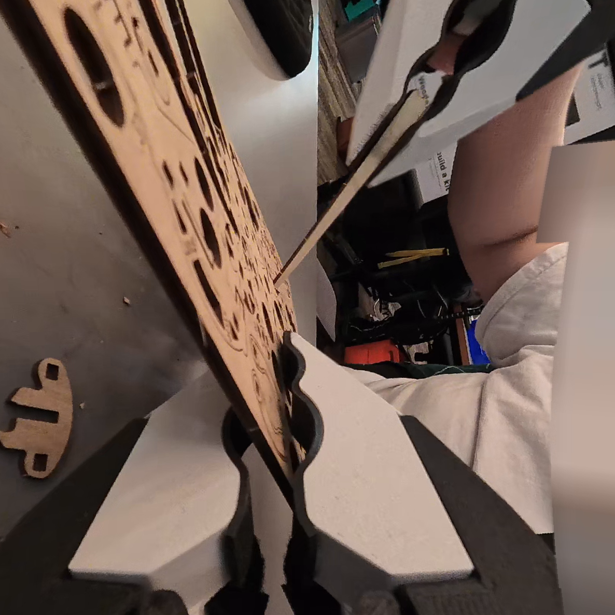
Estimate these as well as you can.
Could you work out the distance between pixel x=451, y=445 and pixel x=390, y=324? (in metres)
1.977 metres

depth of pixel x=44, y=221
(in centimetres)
12.2 centimetres

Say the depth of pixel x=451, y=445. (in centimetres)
33.6 centimetres

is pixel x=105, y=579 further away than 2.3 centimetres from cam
yes

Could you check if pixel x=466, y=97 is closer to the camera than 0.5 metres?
yes

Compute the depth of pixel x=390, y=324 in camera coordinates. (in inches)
90.0 inches

